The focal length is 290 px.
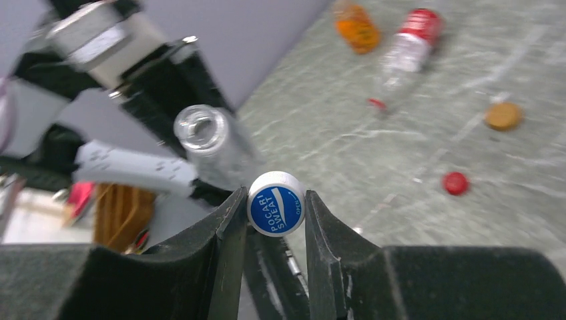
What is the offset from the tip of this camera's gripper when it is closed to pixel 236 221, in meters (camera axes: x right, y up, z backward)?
(-0.013, -0.004, 0.044)

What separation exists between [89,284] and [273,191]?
0.347ft

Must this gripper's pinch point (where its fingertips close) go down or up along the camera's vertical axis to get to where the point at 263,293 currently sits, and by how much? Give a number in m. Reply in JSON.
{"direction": "down", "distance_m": 0.026}

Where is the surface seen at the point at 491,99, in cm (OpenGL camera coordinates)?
(29.9, 8.8, -42.2)

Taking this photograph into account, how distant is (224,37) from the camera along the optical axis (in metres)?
0.720

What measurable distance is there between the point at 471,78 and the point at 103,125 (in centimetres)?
80.4

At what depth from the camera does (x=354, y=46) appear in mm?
587

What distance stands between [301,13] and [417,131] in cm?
47.8

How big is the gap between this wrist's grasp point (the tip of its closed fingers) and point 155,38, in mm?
170

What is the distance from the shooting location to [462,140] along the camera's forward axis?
0.427 meters

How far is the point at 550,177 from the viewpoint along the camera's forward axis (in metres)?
0.348

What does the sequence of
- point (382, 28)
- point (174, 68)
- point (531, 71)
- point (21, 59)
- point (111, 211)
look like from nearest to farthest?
point (174, 68), point (21, 59), point (531, 71), point (382, 28), point (111, 211)

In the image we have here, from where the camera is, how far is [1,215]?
71.9cm

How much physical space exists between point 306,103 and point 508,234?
0.450 m

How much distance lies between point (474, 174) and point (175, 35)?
0.663m

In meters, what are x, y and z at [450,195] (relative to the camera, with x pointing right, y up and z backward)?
(0.231, -0.052, -0.411)

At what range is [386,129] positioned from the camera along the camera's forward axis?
20.15 inches

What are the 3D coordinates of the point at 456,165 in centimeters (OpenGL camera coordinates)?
(24.5, -1.0, -42.0)

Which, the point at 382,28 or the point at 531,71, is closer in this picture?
the point at 531,71

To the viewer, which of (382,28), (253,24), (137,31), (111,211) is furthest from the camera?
(111,211)

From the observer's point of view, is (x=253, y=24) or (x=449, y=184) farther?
(x=253, y=24)

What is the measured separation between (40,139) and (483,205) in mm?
610

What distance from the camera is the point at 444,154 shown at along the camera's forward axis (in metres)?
0.436

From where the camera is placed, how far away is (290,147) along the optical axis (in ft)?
2.128

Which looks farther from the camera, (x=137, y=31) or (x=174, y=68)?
(x=174, y=68)

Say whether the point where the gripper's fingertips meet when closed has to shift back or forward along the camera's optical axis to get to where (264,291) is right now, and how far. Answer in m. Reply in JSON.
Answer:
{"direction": "back", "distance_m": 0.056}

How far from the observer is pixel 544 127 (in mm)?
369
